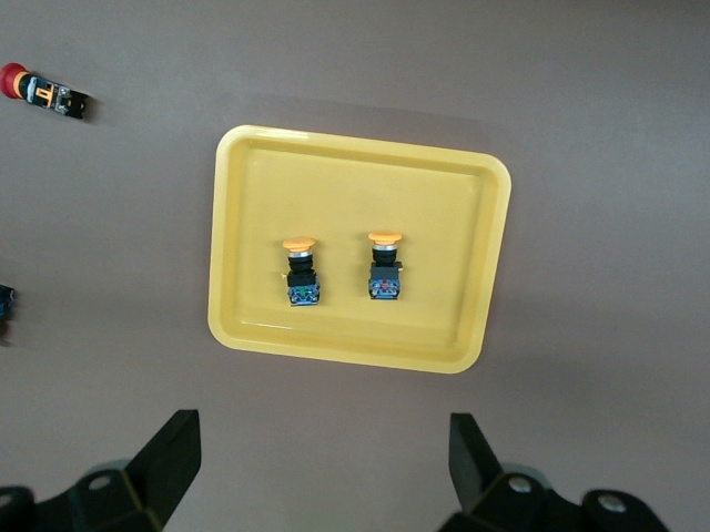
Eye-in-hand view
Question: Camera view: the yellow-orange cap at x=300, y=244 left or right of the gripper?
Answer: left

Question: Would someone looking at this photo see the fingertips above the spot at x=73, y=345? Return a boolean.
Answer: false

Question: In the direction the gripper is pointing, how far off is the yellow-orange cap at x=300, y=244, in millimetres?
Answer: 356

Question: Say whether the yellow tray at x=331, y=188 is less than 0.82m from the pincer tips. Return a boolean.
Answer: true

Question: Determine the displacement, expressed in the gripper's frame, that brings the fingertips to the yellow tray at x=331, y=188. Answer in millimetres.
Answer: 18 to the left, 112 up, 364 forward

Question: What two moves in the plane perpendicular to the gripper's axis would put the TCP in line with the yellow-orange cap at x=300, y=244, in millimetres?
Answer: 54 to the left, 47 up

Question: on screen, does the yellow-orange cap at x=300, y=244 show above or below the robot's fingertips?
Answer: above

